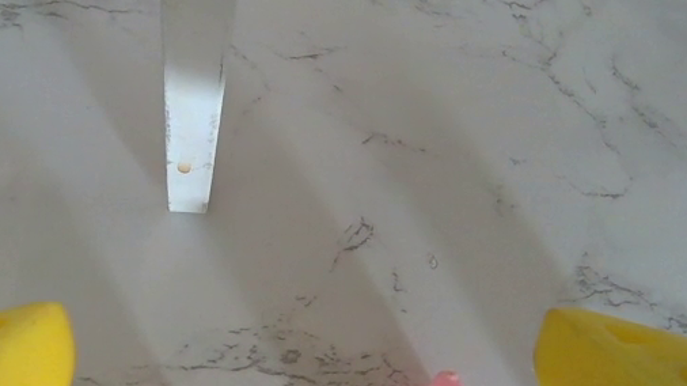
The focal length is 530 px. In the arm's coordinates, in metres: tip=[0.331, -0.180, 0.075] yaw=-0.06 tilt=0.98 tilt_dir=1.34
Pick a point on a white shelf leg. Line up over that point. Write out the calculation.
White shelf leg: at (200, 22)
Going straight down, the gripper lands at: (249, 367)
Error right in the image ~ -0.025 m
Error up in the image ~ 0.046 m
Image right, in the arm's axes = (cos(yaw), sin(yaw)) = (cos(-0.06), sin(-0.06)) = (0.998, -0.060)
Image up, in the arm's axes = (-sin(yaw), cos(yaw)) = (0.060, 0.998)
Move = error right * image right + error up * image up = -0.025 * (0.998, -0.060) + 0.046 * (0.060, 0.998) = (-0.022, 0.047) m
Goal = tip + move = (0.331, -0.180) + (-0.022, 0.047) = (0.309, -0.133) m
Length of the move = sqrt((-0.022)**2 + 0.047**2) = 0.052 m
Lined up before moving (within 0.02 m)? 0.052 >= 0.02, so no
